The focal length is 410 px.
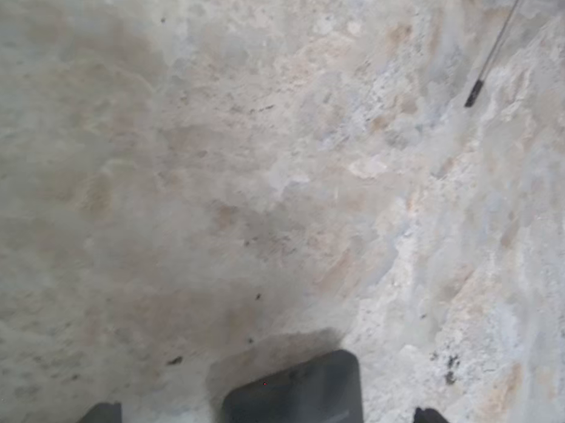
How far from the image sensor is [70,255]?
0.094 meters

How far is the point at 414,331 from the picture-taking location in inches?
6.17

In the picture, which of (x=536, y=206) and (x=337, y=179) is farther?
(x=536, y=206)

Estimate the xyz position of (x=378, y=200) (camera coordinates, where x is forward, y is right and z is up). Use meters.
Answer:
(0.145, 0.034, 0.004)

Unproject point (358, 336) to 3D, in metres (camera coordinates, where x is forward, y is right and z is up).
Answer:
(0.142, 0.026, -0.040)

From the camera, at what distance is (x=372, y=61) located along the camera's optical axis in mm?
143

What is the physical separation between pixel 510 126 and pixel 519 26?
45mm

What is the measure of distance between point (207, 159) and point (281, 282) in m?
0.042

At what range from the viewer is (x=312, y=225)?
0.130m

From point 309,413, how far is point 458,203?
0.099 meters

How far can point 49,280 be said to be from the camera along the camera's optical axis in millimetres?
92

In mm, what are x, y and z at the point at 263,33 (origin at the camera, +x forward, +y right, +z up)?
(119, -6, 50)

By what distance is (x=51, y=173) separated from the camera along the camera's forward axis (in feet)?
0.299

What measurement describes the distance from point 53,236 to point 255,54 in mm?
71

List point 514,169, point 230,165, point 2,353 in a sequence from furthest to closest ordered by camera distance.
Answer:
point 514,169 → point 230,165 → point 2,353

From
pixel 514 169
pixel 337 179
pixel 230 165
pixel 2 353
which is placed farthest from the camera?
pixel 514 169

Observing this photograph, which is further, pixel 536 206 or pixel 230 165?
pixel 536 206

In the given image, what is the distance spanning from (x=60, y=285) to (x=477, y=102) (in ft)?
0.554

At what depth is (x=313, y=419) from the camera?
0.119 metres

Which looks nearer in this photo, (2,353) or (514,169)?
(2,353)

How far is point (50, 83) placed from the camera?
9.0 centimetres

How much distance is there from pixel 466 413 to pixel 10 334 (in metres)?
0.168

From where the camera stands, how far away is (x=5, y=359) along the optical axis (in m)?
0.088
